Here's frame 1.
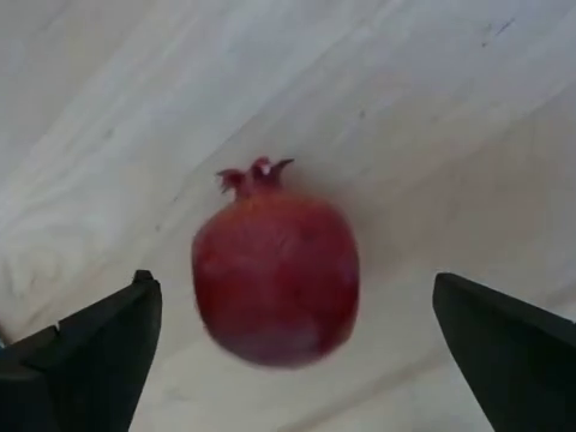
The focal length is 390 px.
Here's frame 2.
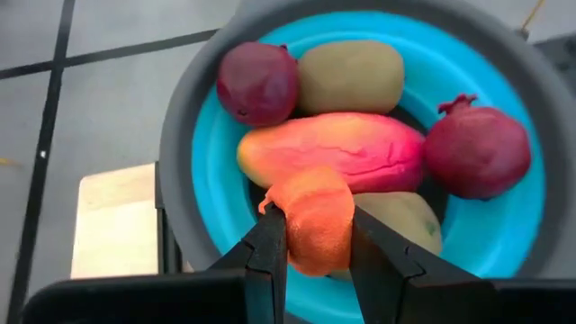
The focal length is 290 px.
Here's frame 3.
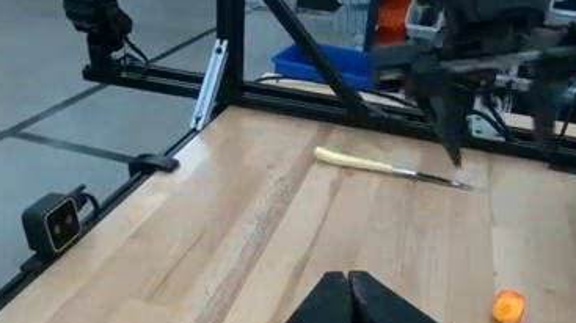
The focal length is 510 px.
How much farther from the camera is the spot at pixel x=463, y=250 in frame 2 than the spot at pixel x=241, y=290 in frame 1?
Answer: 2.4 inches
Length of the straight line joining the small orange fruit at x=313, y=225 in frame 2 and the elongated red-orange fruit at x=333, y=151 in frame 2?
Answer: 3.0 inches
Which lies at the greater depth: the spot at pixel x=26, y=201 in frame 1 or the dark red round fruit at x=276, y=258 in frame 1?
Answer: the spot at pixel x=26, y=201 in frame 1
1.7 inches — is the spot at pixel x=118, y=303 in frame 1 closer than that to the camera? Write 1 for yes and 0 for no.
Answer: 0
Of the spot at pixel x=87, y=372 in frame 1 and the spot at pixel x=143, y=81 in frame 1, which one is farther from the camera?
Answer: the spot at pixel x=143, y=81 in frame 1
